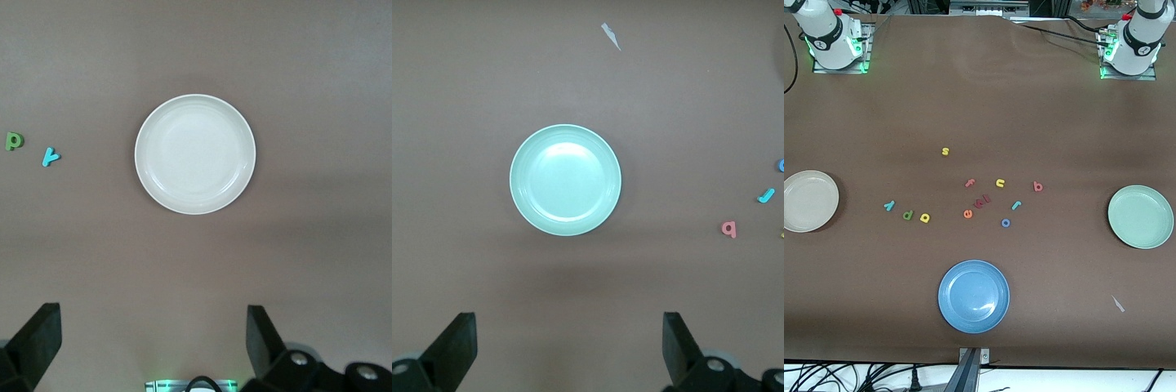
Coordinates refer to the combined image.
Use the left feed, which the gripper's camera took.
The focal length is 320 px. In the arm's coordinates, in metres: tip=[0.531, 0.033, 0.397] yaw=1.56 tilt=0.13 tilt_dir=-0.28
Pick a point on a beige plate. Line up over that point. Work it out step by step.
Beige plate: pixel (194, 153)
Where the gripper would land: (176, 177)
Error right in the image ≈ 0.032 m
Error up in the image ≈ 0.042 m
Image right, in the arm's axes = (cos(yaw), sin(yaw)) = (cos(1.56), sin(1.56)) = (0.011, 1.000)
Image up, in the arm's axes = (-sin(yaw), cos(yaw)) = (-1.000, 0.011)
Move = error right * image right + error up * image up = 0.032 * (0.011, 1.000) + 0.042 * (-1.000, 0.011) = (-0.042, 0.032) m
New position = tip + move = (0.531, 0.033) + (-0.042, 0.032) = (0.489, 0.065) m
Distance to move = sqrt((-0.042)^2 + 0.032^2) = 0.053 m
Lined up already (within 0.02 m)? 0.053 >= 0.02, so no
